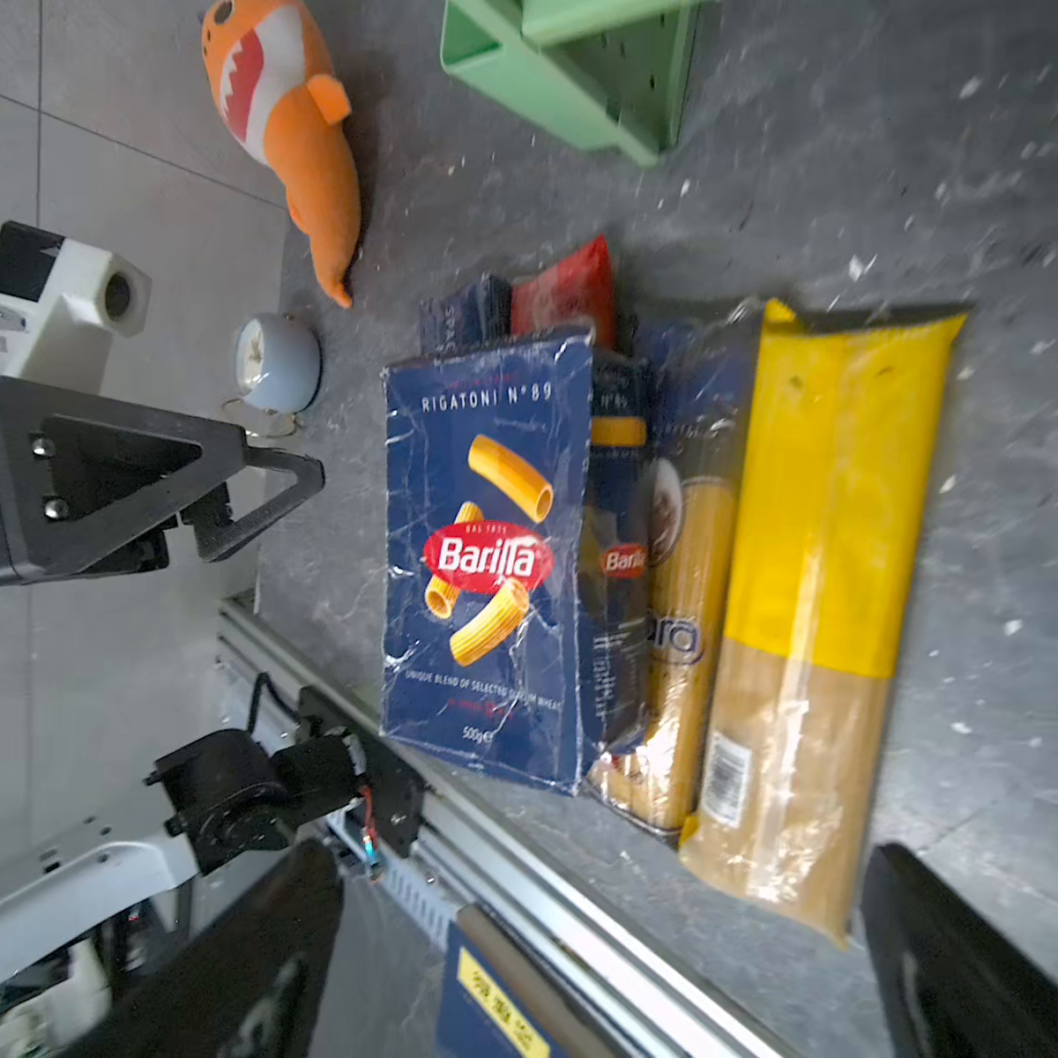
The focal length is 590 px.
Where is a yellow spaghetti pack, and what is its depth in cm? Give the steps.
Pixel: (847, 398)
Edge pixels: (754, 900), (861, 331)
Size in pixels = sqrt((861 - 754)**2 + (900 - 331)**2) = 579 px
Real size ~ 25.8 cm
Distance from the camera = focal length * real size / size in pixels = 590 * 25.8 / 579 = 26.3 cm
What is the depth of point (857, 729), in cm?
26.9
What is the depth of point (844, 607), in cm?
26.6
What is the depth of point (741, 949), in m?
0.33
